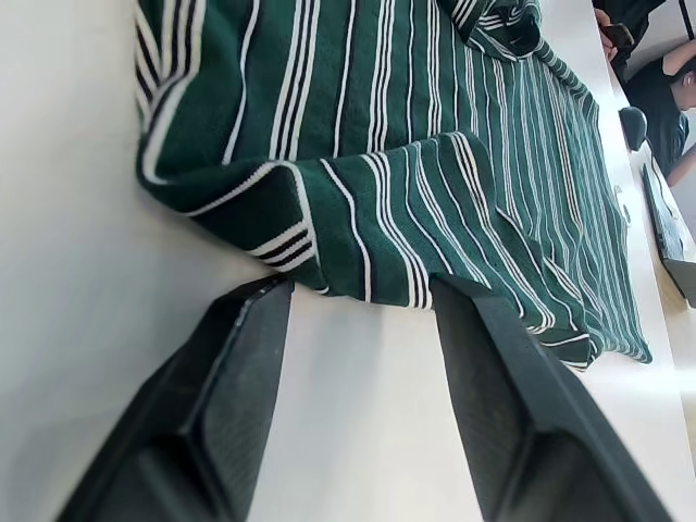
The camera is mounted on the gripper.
Give me the depth of point (69, 276). Answer in cm. No need to be exact. Say it as you would aloud.
Answer:
seven centimetres
I want to know how far point (106, 201) is from point (69, 276). Answer in cm. No need to be exact. Say it as you would aloud.
Answer:
two centimetres
How much farther away does point (450, 21) sit than point (200, 15) (cm)? No need to be exact. Say it as you would aloud.
Answer:
eleven centimetres
In the actual world, point (335, 469) is how far from point (260, 461) (cm)? No need to be exact. Say it as you would aloud.
Answer:
three centimetres
Please tell me the depth of point (44, 128) as seen from the camera. Answer in cm. No need to be exact. Say it as you would aloud.
Answer:
seven centimetres
If you measured from the camera, would point (106, 201) or point (335, 469) be closer?
Answer:
point (106, 201)
